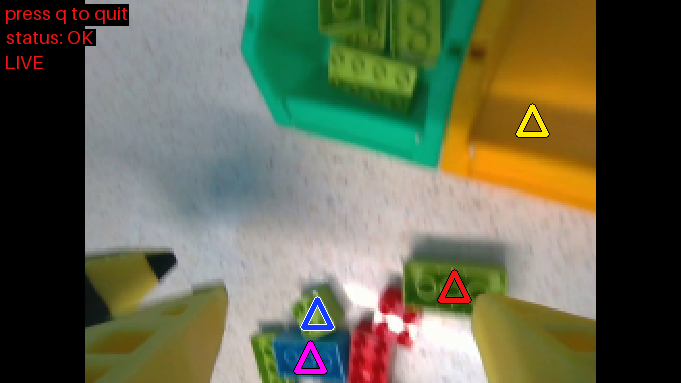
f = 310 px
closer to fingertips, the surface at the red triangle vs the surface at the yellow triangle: surface at the red triangle
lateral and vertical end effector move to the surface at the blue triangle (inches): left: 1, down: 5
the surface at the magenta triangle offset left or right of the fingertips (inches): left: 1
